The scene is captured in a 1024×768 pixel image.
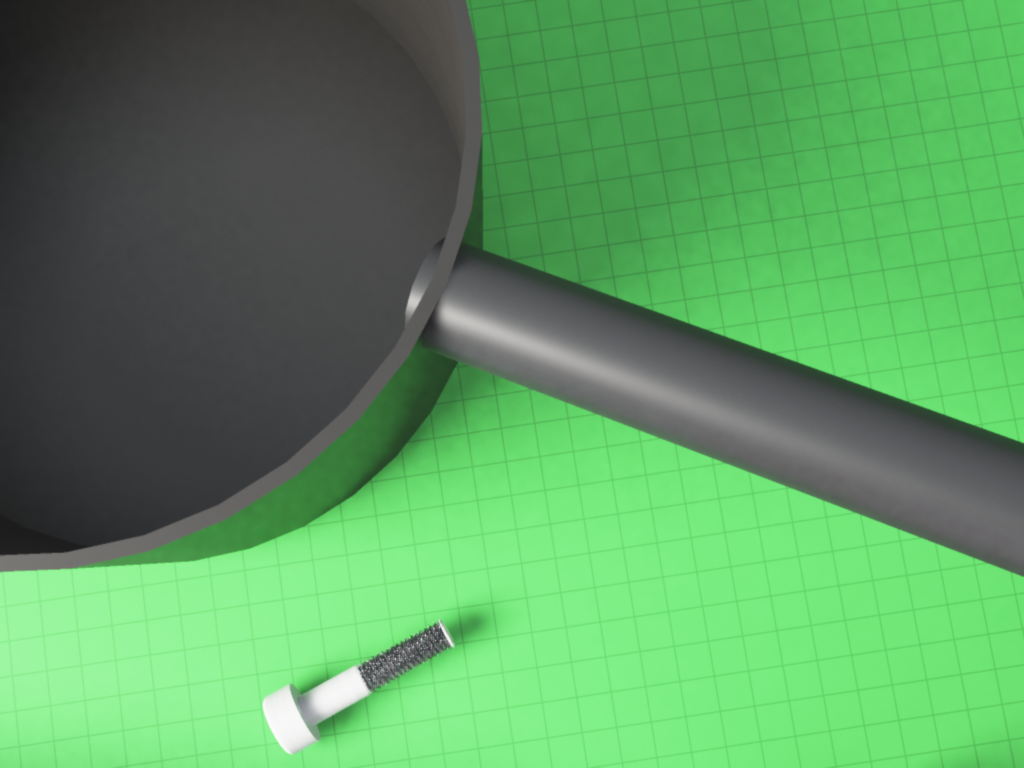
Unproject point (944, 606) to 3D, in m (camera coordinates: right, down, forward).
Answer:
(0.106, 0.055, 0.334)

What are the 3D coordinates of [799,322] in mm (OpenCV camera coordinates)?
(73, -16, 344)

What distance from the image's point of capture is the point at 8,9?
353 millimetres

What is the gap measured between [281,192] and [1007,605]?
208 mm

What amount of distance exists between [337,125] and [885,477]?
18.0 centimetres

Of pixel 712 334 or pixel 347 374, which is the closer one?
pixel 712 334

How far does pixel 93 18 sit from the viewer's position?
13.88 inches

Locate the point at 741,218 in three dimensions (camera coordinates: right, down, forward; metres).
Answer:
(0.059, -0.042, 0.348)

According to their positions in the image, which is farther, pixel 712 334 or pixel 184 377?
pixel 184 377

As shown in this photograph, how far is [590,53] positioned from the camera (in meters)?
0.354

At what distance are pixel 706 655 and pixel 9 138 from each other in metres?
0.220

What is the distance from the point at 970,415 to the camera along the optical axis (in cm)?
34.0

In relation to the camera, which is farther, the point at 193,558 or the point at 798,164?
the point at 798,164

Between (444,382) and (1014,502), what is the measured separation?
0.151 metres

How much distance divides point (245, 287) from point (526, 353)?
0.121 m

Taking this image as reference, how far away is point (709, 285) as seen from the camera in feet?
1.133

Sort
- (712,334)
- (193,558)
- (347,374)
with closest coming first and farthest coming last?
(712,334) → (193,558) → (347,374)

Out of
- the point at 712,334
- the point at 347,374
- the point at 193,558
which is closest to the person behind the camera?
the point at 712,334

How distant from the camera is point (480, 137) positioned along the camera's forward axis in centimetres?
25.3

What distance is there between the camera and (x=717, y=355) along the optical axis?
9.40 inches

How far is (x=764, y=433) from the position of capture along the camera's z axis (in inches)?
9.23

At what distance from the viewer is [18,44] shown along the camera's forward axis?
1.154 feet

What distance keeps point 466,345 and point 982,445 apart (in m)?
0.092
